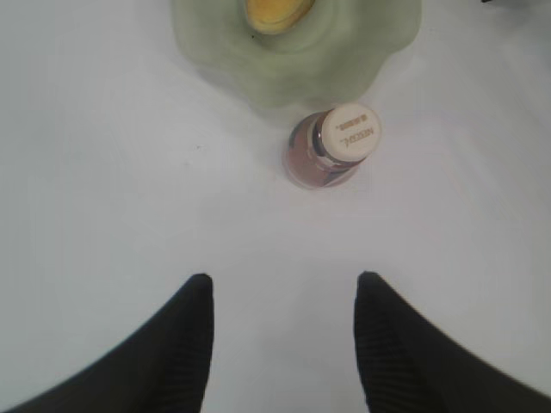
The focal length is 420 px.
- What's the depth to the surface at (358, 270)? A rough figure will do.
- 39 cm.
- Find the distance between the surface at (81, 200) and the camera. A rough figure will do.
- 38 cm.
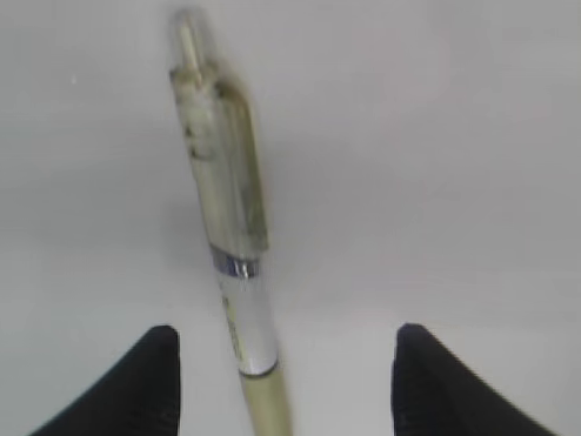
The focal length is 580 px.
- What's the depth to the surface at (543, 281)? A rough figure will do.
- 15 cm.
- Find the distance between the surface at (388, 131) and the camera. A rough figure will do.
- 13 cm.
